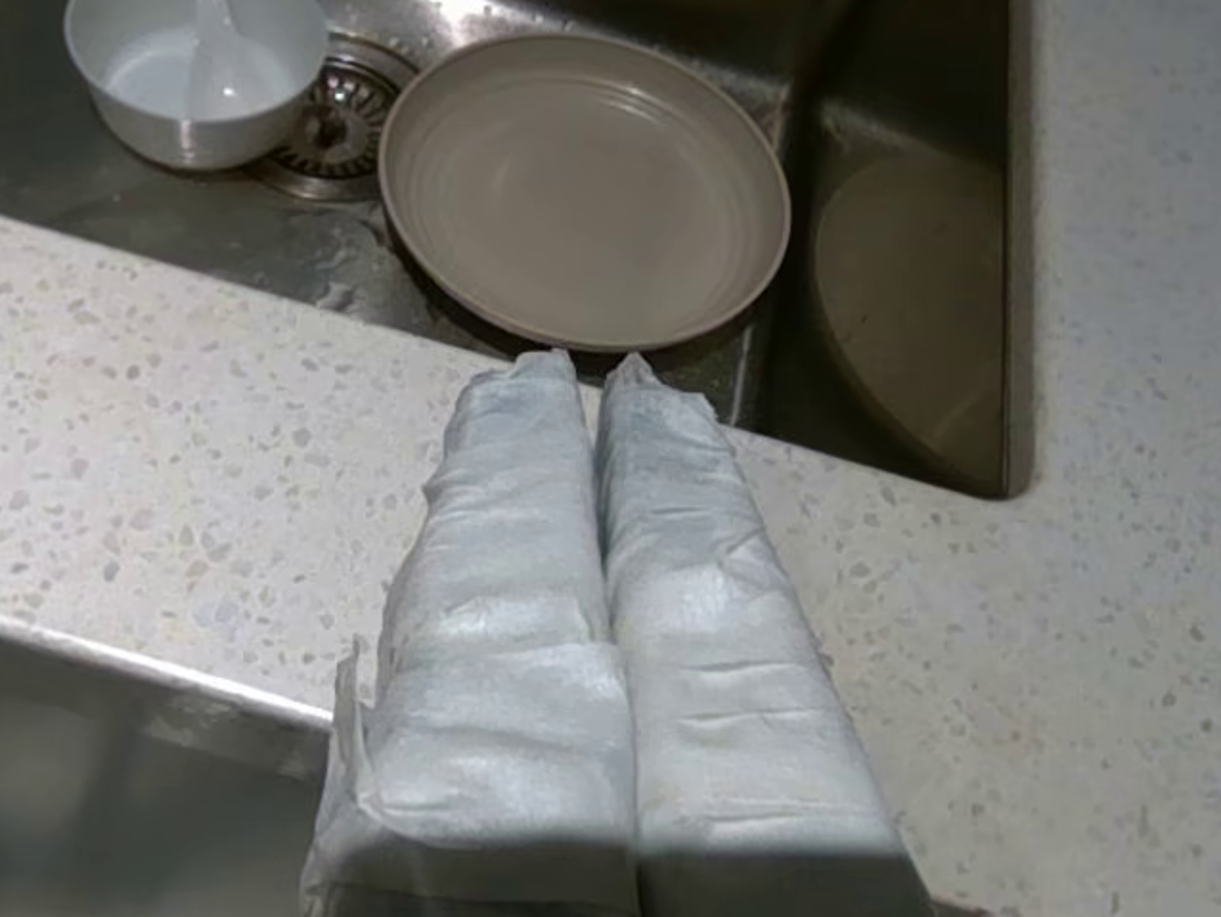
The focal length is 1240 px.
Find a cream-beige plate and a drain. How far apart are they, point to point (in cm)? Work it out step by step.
Cream-beige plate: at (580, 173), depth ~ 62.4 cm
Drain: at (326, 163), depth ~ 61.1 cm
Offset in the image plane ~ 12.7 cm
Depth offset = 62.4 - 61.1 = 1.3 cm
Distance = sqrt(offset in the image plane**2 + depth offset**2) = sqrt(12.7**2 + 1.3**2) = 12.8 cm
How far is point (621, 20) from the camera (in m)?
0.672
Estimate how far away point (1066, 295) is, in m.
0.343
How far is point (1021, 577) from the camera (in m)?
0.293
